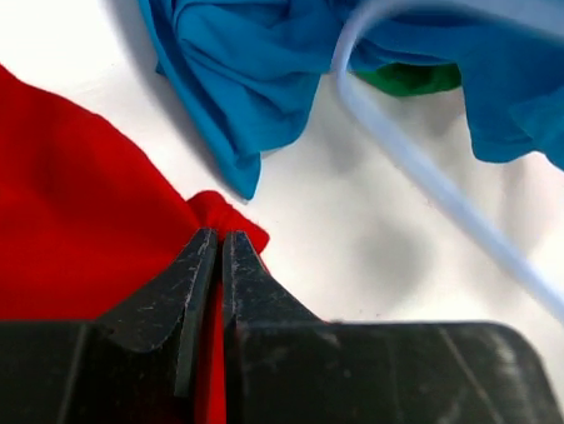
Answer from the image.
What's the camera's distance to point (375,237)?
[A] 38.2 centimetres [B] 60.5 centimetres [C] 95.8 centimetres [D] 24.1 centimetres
[A] 38.2 centimetres
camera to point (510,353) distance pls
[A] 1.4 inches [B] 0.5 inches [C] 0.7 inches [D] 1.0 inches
[A] 1.4 inches
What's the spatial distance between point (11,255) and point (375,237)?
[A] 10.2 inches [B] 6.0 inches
[A] 10.2 inches
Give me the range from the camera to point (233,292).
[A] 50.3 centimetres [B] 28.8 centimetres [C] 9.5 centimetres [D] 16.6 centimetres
[C] 9.5 centimetres
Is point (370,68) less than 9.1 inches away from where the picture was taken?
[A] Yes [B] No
[B] No
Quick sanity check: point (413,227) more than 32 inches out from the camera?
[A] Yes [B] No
[B] No
